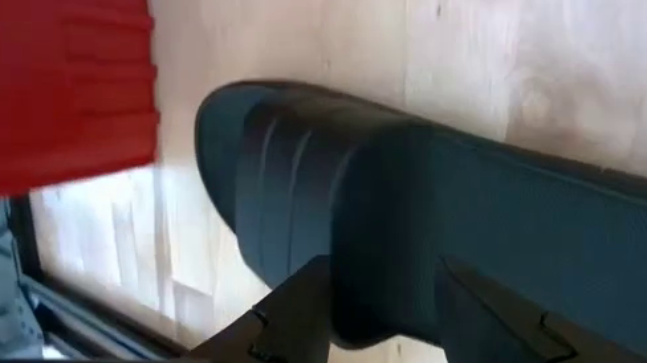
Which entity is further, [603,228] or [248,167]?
[248,167]

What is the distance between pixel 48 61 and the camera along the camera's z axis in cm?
23.8

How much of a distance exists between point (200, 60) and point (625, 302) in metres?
0.238

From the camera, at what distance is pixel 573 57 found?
152 mm

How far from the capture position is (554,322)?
0.067 m

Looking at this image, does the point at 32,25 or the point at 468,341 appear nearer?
the point at 468,341

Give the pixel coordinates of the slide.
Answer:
(385, 288)

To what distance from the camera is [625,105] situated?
146 mm

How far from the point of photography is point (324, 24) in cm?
20.7

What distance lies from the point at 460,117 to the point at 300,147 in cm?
7.2

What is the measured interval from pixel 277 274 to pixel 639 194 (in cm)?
12.2

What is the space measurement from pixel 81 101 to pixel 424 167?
21.0 cm

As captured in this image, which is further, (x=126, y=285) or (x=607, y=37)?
(x=126, y=285)

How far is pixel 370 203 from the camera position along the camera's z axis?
0.145 metres

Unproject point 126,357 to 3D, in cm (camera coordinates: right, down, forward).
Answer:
(-17.0, 15.2, 36.5)

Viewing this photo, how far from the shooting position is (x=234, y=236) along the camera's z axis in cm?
27.0

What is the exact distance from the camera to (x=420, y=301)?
0.165 meters

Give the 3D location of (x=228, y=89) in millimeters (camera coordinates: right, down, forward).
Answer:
(-46, -45, 212)
